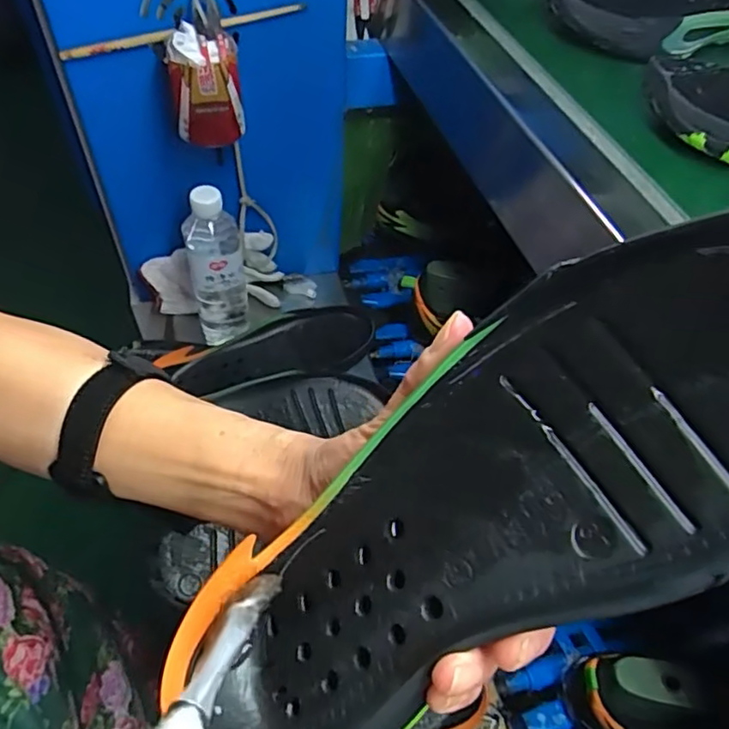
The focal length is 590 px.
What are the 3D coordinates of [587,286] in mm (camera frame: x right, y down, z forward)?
(70, -25, 188)

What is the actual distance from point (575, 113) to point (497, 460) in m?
0.32

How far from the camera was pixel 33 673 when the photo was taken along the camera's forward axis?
1.068ft

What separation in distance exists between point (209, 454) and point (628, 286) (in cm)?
19.5

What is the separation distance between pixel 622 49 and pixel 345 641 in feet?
1.62

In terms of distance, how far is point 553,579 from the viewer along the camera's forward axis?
18.1 cm

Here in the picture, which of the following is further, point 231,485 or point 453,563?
point 231,485

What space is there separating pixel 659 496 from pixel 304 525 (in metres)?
0.13

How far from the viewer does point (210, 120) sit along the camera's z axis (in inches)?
22.61

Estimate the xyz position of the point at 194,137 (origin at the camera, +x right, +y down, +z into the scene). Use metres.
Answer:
(-0.169, -0.225, 0.591)

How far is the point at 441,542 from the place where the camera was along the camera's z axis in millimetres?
210

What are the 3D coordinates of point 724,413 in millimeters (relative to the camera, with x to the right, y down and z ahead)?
(98, 13, 162)

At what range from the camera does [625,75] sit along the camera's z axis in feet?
1.64

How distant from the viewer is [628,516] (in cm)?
17.6

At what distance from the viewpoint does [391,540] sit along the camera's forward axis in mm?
221

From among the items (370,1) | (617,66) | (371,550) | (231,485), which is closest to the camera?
(371,550)

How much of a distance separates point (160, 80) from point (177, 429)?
0.46 metres

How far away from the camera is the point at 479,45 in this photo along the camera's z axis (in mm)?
494

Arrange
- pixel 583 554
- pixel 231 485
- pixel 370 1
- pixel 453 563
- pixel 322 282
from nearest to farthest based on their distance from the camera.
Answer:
pixel 583 554 < pixel 453 563 < pixel 231 485 < pixel 370 1 < pixel 322 282

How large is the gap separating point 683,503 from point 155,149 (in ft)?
2.14

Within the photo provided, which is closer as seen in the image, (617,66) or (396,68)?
(617,66)

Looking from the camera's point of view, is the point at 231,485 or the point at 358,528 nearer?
the point at 358,528

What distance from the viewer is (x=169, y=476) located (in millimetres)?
288
